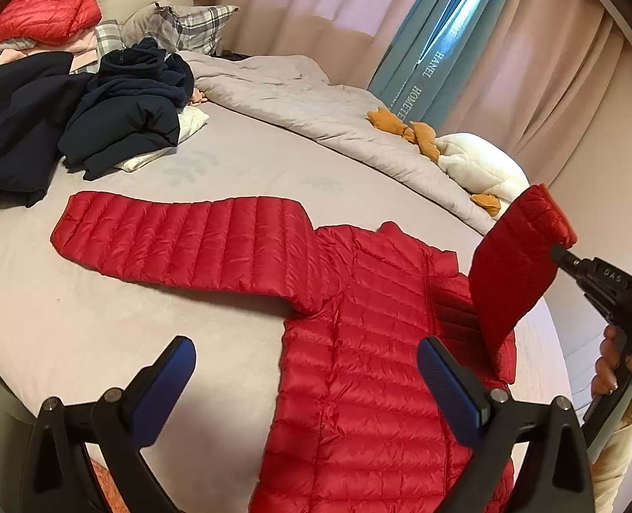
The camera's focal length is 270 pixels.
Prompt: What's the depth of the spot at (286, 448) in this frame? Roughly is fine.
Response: 200 millimeters

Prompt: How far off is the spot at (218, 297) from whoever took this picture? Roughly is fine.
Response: 301 millimeters

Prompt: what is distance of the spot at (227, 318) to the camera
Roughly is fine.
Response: 286 millimeters

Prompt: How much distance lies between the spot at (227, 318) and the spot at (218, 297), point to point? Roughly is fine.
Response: 31 millimeters

